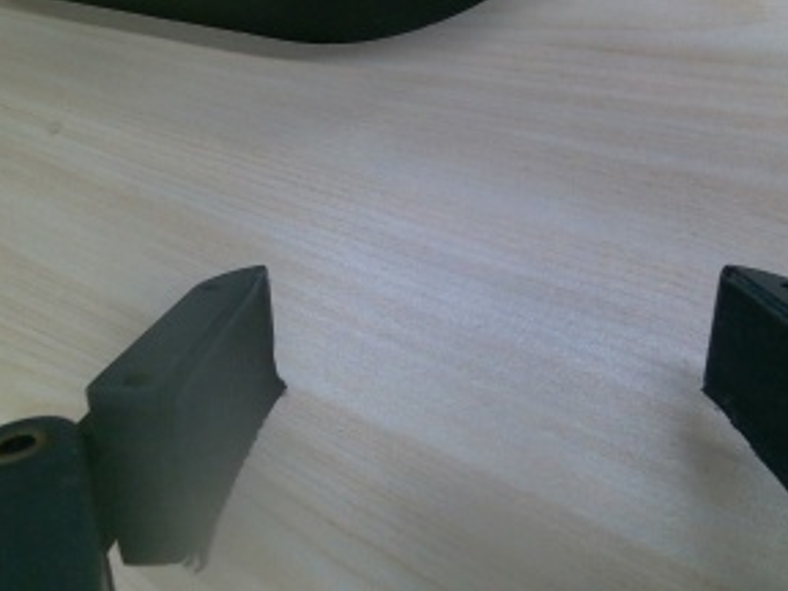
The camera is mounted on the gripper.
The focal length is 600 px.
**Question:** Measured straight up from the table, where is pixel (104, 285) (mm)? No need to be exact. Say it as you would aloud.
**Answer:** zero millimetres

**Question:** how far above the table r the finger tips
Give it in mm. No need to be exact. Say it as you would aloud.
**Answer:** twenty-six millimetres

